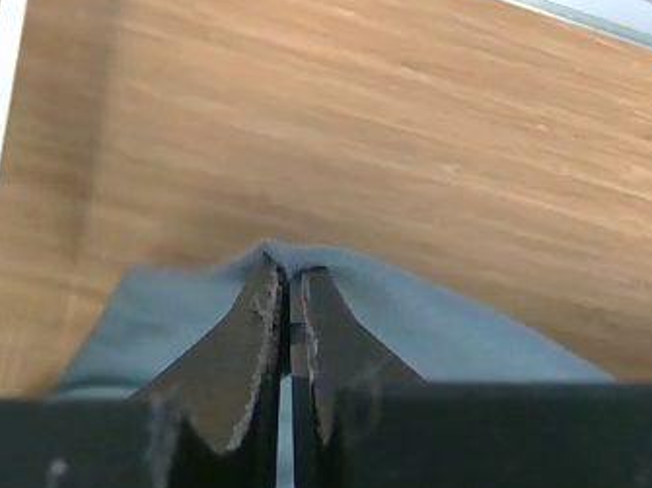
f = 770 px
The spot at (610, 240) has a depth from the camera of 17.2 inches.
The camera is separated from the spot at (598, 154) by 17.2 inches.
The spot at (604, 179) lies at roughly 17.2 inches from the camera.
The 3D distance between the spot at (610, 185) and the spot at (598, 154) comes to 0.7 inches.
